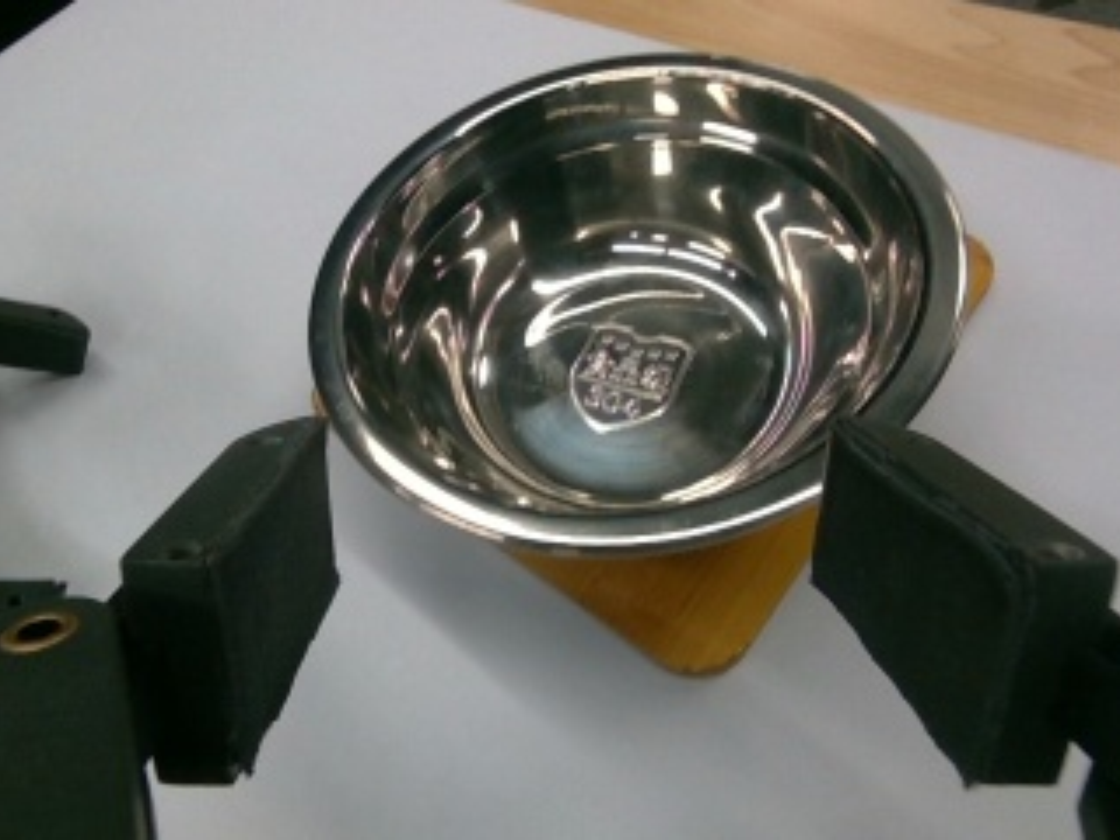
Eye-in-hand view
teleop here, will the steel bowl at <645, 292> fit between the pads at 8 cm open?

no

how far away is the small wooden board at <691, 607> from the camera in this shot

I'd estimate 16.8 cm.

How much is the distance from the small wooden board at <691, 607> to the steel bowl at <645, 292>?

My estimate is 8.8 cm.

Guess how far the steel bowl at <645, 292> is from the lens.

Its depth is about 21.1 cm.

